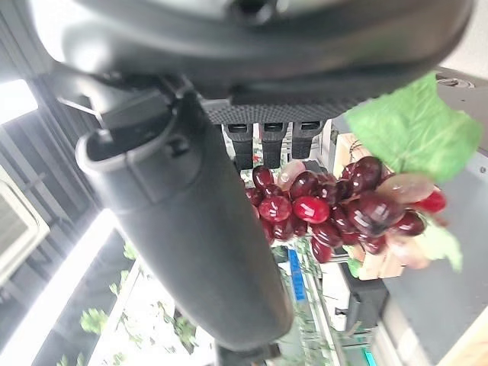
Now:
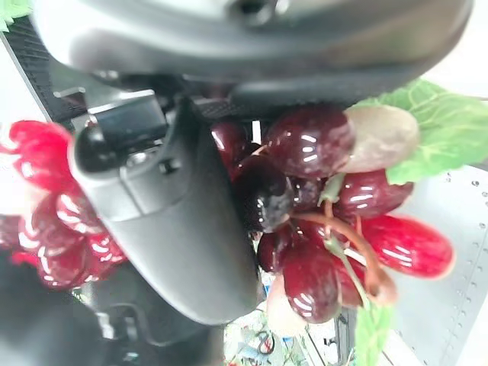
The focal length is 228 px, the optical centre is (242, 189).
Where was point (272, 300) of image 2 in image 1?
[294, 239]
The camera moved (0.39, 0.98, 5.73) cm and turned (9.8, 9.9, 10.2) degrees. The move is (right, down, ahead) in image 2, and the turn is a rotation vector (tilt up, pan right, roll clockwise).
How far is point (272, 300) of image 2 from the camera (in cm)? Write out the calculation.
In image 1: (294, 239)
Lens distortion: small
With the camera's turn undone = (294, 239) rotated by (-9.8, -9.9, -10.2) degrees = (267, 273)
Parallax in y = 273 − 300 = -27 px
Pixels from centre = 273 − 189 = 84 px
Depth = (focal length × move down − pixels from centre × move ahead) / parallax = (228 × 0.98 − 84 × 5.73) / (-27) = (223.44 − 481.32) / (-27) = -257.88 / (-27) = 9.6 cm
